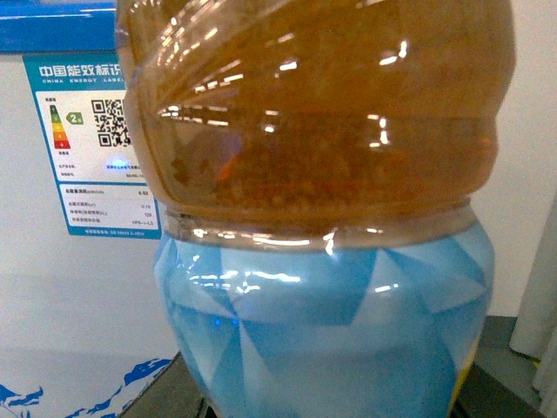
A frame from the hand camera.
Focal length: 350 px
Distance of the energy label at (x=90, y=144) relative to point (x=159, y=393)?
182 millimetres

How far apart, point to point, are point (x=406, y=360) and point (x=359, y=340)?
9 millimetres

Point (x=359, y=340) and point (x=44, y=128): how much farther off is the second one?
139 millimetres

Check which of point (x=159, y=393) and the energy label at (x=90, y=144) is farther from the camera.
The energy label at (x=90, y=144)

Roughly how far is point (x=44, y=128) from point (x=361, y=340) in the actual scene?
220 millimetres

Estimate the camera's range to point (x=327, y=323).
71 millimetres

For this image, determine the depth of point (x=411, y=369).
63 millimetres

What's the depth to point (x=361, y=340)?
65 millimetres

